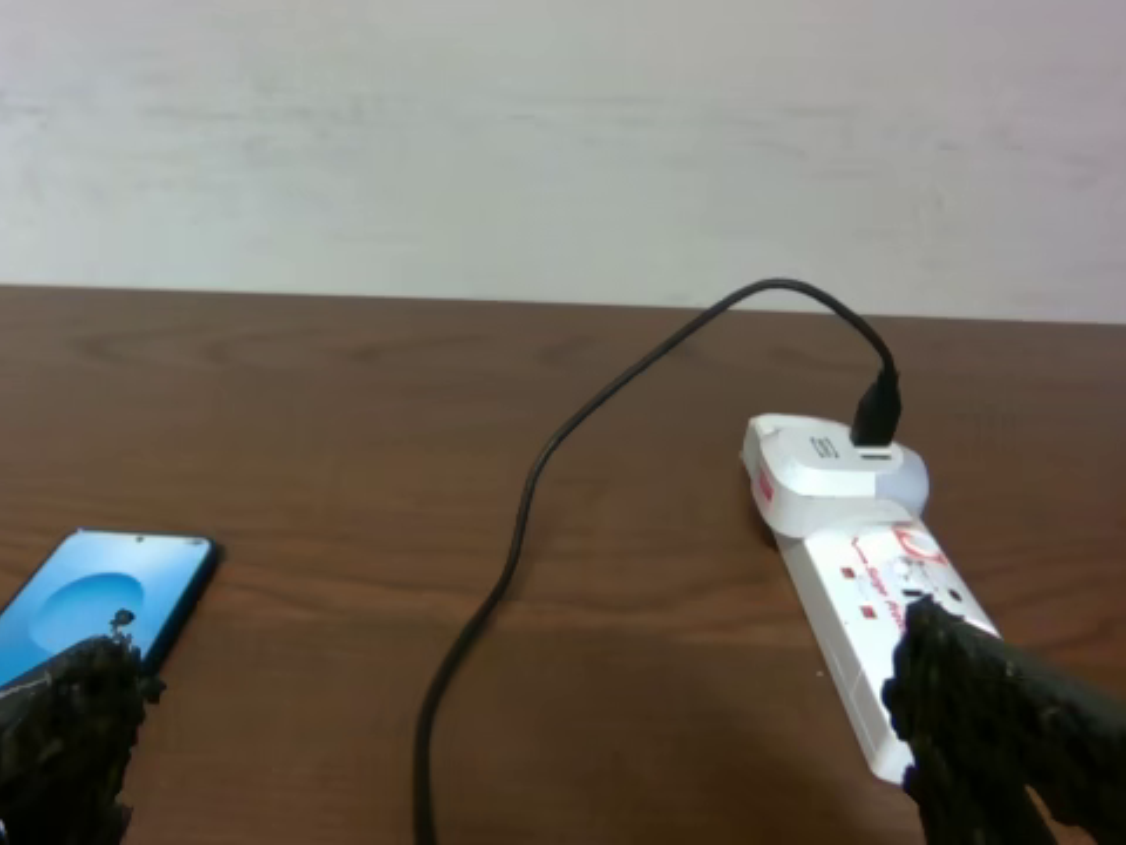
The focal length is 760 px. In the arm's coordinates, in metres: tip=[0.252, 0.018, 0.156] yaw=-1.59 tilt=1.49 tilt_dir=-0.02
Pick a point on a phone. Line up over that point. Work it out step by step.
Phone: at (113, 571)
Where the gripper would land: below the picture
Offset right in the picture ≈ -0.166 m
Offset up in the picture ≈ 0.190 m
Picture right, in the arm's axes = (cos(yaw), sin(yaw)) = (cos(-1.59), sin(-1.59)) = (-0.019, -1.000)
Picture up, in the arm's axes = (-sin(yaw), cos(yaw)) = (1.000, -0.019)
Move = offset right × picture right + offset up × picture up = -0.166 × (-0.019, -1.000) + 0.190 × (1.000, -0.019) = (0.193, 0.162) m
Target = tip + move = (0.252, 0.018) + (0.193, 0.162) = (0.445, 0.180) m
Length of the move = √(0.193² + 0.162²) = 0.252 m
Lined up before the move (within 0.02 m)? 0.252 ≥ 0.02, so no
